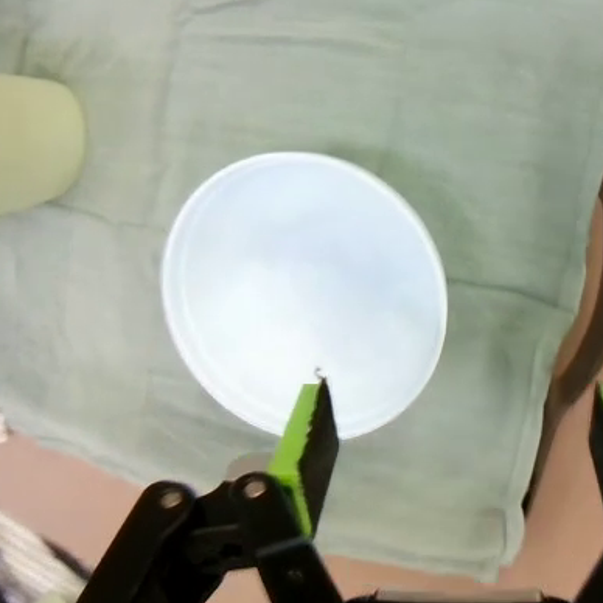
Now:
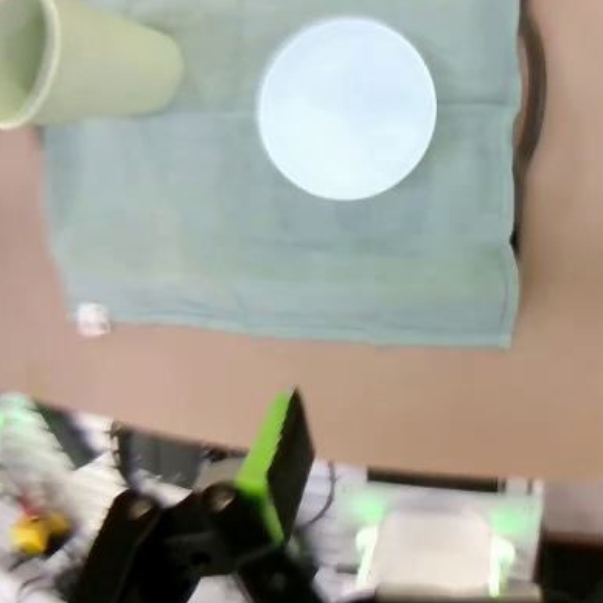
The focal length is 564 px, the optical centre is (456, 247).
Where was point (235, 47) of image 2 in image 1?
[154, 130]
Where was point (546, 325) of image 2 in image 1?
[545, 564]
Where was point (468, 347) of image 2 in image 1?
[441, 573]
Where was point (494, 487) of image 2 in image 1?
out of view
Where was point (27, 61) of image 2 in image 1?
out of view
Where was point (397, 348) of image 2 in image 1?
[349, 559]
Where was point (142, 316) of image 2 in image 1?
[40, 439]
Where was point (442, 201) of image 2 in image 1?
[433, 417]
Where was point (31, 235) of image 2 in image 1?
out of view
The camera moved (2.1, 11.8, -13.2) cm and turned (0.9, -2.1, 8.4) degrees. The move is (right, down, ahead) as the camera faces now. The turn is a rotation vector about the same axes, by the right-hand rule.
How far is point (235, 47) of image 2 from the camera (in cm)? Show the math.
Match in image 1: (154, 130)
Lens distortion: too large to triangulate
Estimated depth ≈ 38.3 cm
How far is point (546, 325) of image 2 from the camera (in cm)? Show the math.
Match in image 1: (545, 564)
Lens distortion: too large to triangulate
Estimated depth ≈ 41.2 cm
